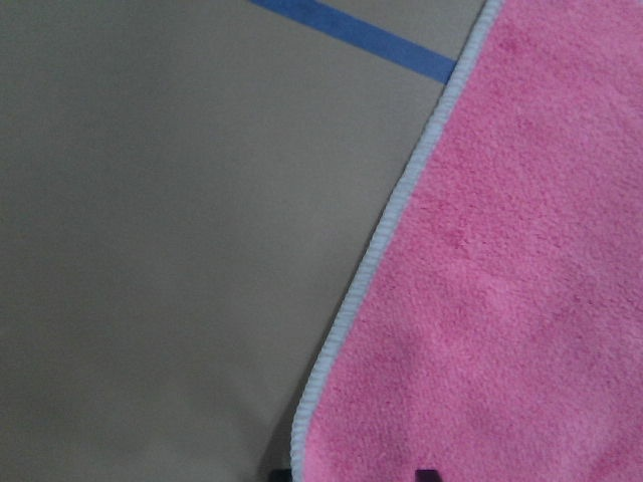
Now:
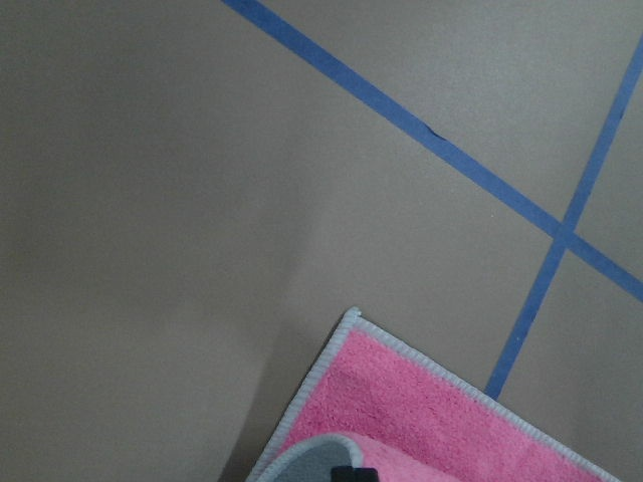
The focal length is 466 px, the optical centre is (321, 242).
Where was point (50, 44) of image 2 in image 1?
[91, 113]
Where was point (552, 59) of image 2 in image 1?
out of view
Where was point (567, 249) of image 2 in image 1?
out of view
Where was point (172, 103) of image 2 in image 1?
[242, 151]
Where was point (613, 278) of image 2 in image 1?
out of view
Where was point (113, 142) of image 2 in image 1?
[183, 213]
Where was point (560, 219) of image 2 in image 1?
out of view
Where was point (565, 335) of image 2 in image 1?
out of view
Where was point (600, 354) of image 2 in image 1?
out of view
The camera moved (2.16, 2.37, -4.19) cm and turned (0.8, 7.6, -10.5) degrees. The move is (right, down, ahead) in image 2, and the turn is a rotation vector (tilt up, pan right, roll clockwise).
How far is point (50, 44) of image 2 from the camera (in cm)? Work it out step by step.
In image 1: (91, 113)
Lens distortion: small
Without the rotation = (91, 113) rotated by (-0.8, -7.6, 10.5) degrees = (40, 62)
Disparity in y = 62 - 44 = 18 px
Pixels from centre = 62 - 242 = -180 px
Depth = (focal length * move down - pixels from centre * move ahead) / disparity = (466 * 2.37 - (-180) * (-4.19)) / 18 = (1104.42 - 754.2) / 18 = 350.22 / 18 = 19.5 cm
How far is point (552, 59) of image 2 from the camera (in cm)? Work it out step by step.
In image 1: out of view, so can't triangulate
Estimated depth ≈ 25.9 cm
